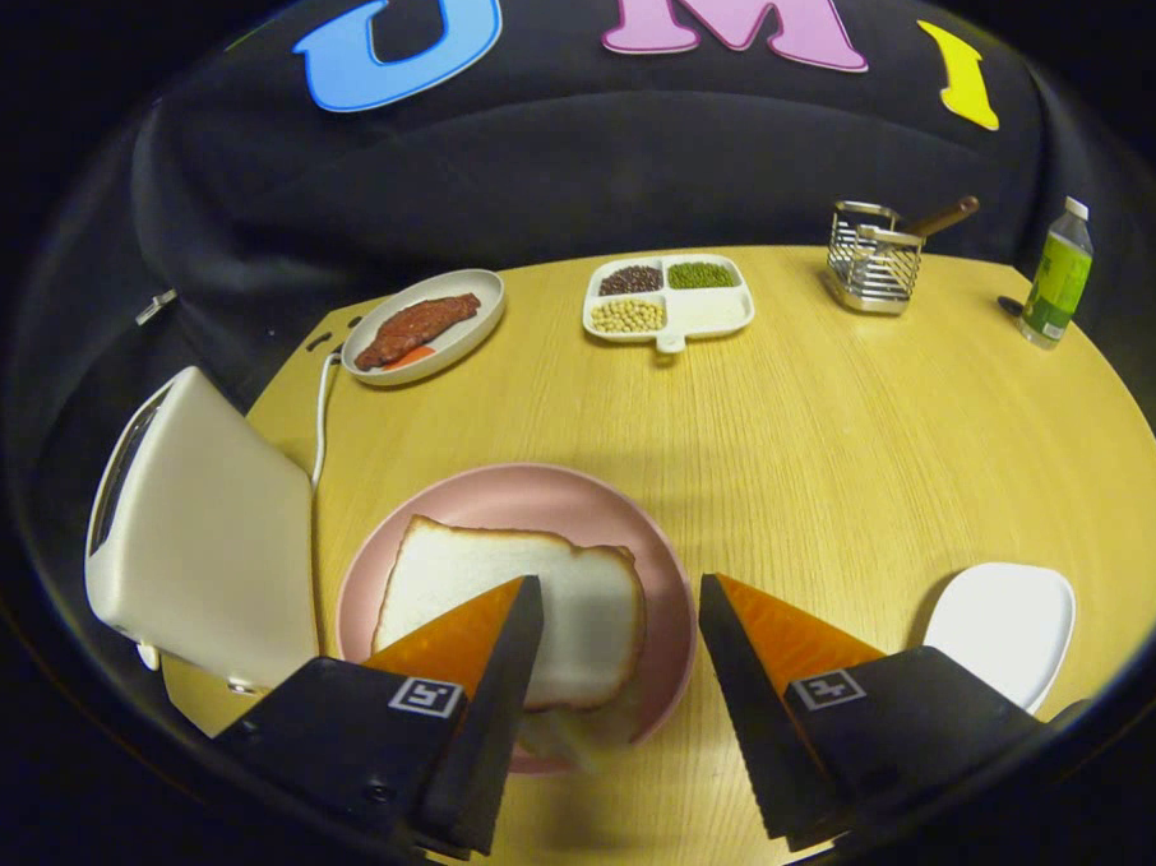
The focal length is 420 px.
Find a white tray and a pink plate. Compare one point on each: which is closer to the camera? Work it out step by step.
White tray: at (710, 313), depth ≈ 35.9 cm
Pink plate: at (540, 498), depth ≈ 24.3 cm
Compare the depths: 24.3 < 35.9
Closer: pink plate
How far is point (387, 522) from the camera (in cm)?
21.1
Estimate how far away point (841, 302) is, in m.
0.37
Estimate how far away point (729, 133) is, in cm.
37.6
